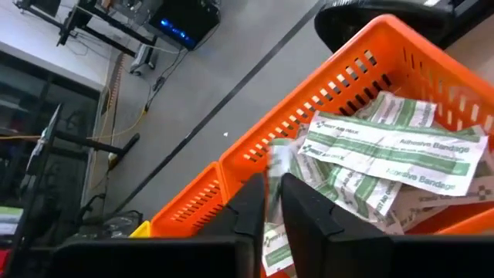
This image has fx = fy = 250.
Operator: To aim at the green-striped strip seen at column 450, row 167, where should the TCP go, across and up or down? (in cm) Digits only. Count right and up as positive.
Robot: (8.2, 0.3)
Operator: How far forward along the tool axis does the green-striped strip seen at column 450, row 167 sit relative to the gripper's fingertips? (in cm) Digits only.
Robot: 0.8
